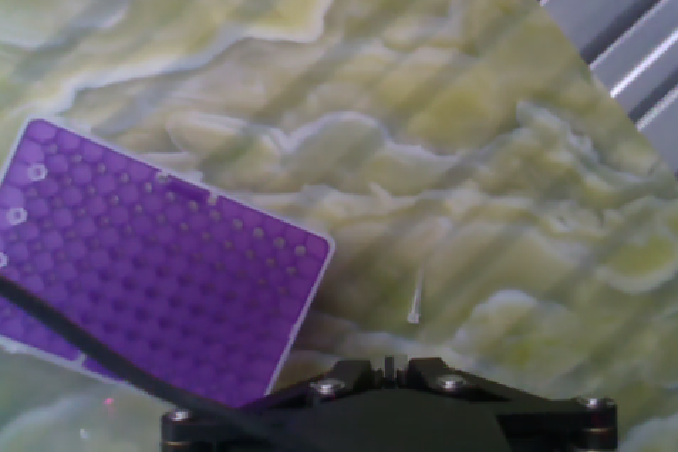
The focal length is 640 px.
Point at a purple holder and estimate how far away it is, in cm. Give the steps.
Pixel: (172, 267)
Edge pixels: (108, 346), (182, 179)
Span in pixels = √((182 − 108)² + (346 − 179)²) = 183 px
Real span ≈ 6.9 cm
Depth = focal length × real span ÷ span in pixels = 640 × 6.9 ÷ 183 = 24.1 cm
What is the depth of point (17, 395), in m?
0.284
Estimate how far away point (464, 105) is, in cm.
30.6
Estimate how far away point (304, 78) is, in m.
0.293
